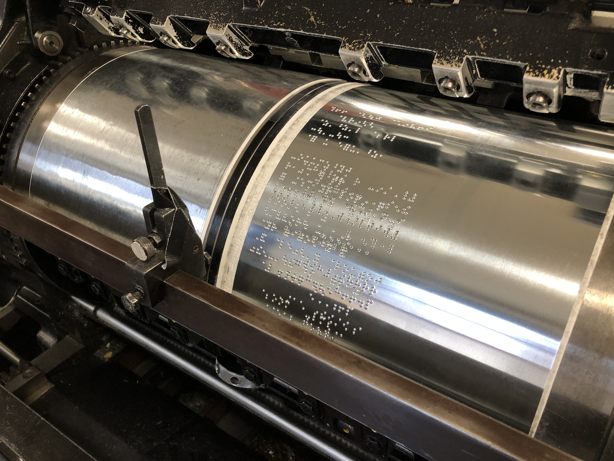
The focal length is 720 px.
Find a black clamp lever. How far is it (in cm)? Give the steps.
Location: (162, 230)
Edges: (147, 107), (160, 300)
Apparent size = √((160 − 147)² + (300 − 107)²) = 193 px
True size ≈ 13.0 cm
Distance from the camera = focal length × true size ÷ apparent size = 720 × 13.0 ÷ 193 = 48.5 cm
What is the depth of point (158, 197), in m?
0.471
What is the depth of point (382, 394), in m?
0.409
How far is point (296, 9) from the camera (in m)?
0.579
